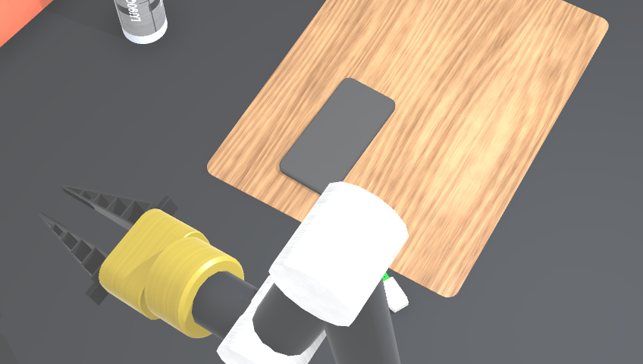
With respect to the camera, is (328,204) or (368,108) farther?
(368,108)

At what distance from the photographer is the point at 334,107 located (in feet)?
4.002

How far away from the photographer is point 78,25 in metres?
1.290

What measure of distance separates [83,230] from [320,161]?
26.4 centimetres

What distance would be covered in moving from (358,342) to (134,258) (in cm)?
23.2

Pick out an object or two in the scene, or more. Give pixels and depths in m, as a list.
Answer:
- plug (394, 294): 1.112 m

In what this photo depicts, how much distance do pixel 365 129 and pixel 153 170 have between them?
23.6 cm

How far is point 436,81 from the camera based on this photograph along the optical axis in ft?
4.082

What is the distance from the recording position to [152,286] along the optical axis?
879mm

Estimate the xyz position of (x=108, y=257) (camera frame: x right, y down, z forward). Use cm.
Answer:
(-17.9, 6.3, 91.9)

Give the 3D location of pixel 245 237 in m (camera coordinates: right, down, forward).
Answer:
(-0.080, 0.059, 1.155)

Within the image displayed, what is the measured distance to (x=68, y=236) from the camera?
3.194 feet

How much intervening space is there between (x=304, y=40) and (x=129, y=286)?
473 millimetres

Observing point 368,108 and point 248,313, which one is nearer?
point 248,313

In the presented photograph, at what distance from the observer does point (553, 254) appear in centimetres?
114.1

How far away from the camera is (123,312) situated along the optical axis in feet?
3.664

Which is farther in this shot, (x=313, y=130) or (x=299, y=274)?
(x=313, y=130)

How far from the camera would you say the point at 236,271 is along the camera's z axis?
2.939ft
